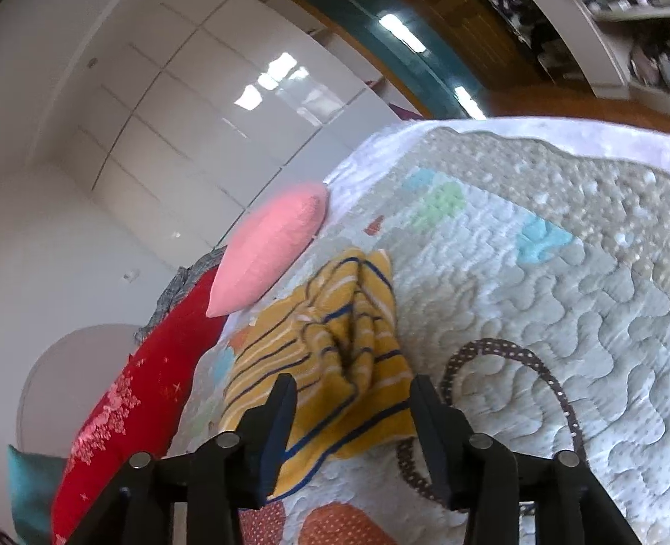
As far as I can tell, point (243, 161) is 205.6 cm from the camera.
A string stretched from point (366, 268) to point (287, 235) would measure 41.0 cm.
The camera's distance to point (287, 235) comes out to 68.4 cm.
The direct distance between point (243, 161) and point (280, 322) works out to 203.8 cm.
The camera sees point (141, 115) at a depth of 182.8 cm.
Of point (366, 268) and point (420, 103), the more remote from the camera is point (420, 103).
The camera sees point (449, 399) at a depth of 16.0 cm.
Along the camera's viewing axis, point (280, 322) is 31.2 cm out.
